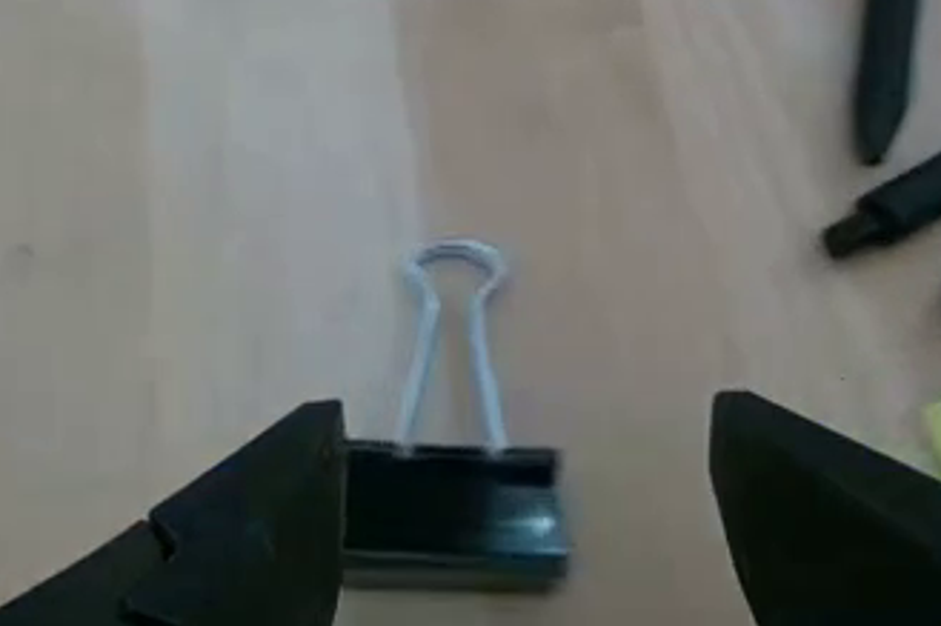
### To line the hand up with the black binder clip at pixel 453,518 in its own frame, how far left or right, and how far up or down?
0.3 inches to the left and 0.9 inches down.

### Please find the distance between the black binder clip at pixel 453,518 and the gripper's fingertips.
Approximately 1.0 inches.

